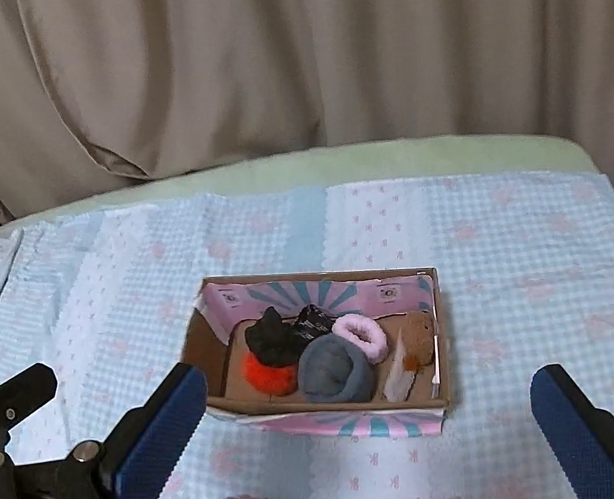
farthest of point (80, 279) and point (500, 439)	point (80, 279)
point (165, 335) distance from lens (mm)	603
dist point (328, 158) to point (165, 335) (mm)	479
